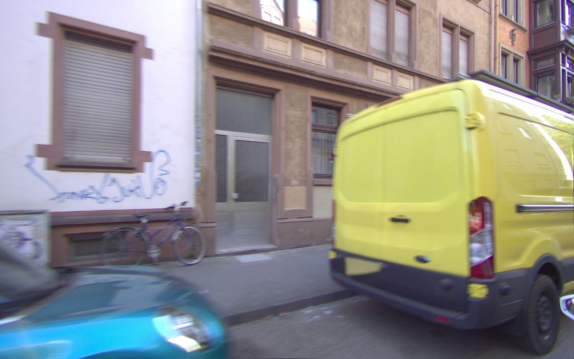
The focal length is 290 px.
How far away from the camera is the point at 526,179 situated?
9.20 ft

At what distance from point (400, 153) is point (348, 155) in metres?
0.76

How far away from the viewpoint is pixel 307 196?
7.06m

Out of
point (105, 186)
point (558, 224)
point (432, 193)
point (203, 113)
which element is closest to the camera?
point (432, 193)

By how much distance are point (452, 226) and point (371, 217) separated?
0.86 meters

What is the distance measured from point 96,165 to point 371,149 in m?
4.46

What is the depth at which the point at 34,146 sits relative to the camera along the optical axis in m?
4.52

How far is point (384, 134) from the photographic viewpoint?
3137 millimetres

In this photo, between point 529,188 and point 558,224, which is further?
point 558,224

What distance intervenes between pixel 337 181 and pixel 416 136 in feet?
3.98

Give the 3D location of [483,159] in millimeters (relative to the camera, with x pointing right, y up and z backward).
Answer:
(1606, 178, -2434)

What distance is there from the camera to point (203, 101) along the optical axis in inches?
228

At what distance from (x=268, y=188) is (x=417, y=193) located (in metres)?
4.25

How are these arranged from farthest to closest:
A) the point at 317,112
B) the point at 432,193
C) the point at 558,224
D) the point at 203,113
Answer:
the point at 317,112 → the point at 203,113 → the point at 558,224 → the point at 432,193

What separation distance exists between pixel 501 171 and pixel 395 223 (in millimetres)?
993

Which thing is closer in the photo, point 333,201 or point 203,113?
point 333,201

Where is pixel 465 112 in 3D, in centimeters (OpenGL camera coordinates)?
(147, 55, -245)

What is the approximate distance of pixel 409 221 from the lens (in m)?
2.79

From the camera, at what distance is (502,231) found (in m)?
2.51

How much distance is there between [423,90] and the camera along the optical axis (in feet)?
9.17

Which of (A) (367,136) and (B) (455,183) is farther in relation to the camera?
(A) (367,136)

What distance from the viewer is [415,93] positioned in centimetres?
287

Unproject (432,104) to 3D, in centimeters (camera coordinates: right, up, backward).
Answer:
(131, 68, -271)
